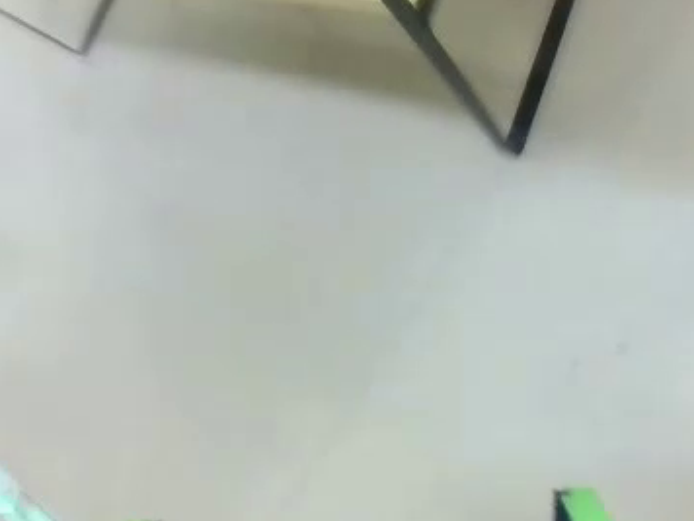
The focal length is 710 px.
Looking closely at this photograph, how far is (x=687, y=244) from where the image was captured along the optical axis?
0.345m

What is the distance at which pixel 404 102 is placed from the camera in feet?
1.446

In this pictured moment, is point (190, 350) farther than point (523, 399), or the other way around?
point (190, 350)

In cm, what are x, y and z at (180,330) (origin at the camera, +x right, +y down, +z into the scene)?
(-12.0, 5.0, 49.5)

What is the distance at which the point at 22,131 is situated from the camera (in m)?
0.635

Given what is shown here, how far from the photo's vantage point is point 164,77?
0.548 meters

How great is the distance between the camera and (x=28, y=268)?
59.3 centimetres

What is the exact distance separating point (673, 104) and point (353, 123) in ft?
0.662

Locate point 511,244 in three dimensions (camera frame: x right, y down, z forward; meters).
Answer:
(0.093, -0.009, 0.391)

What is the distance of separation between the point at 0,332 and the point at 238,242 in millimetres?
286

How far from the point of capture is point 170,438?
0.483 meters

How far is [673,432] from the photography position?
330 millimetres

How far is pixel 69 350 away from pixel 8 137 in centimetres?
24.7

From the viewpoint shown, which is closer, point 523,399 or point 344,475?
point 523,399

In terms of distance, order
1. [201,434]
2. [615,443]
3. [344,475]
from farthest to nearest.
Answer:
[201,434], [344,475], [615,443]

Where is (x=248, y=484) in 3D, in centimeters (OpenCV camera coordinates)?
(-6.5, 14.8, 44.5)

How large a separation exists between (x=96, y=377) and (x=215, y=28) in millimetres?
292

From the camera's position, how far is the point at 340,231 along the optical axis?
1.464 feet

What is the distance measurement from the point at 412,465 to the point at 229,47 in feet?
1.097

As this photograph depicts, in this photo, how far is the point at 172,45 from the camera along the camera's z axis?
0.552m

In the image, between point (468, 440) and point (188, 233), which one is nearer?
point (468, 440)

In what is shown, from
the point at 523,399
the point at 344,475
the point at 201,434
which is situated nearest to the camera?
the point at 523,399

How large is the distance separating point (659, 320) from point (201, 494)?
1.046 feet
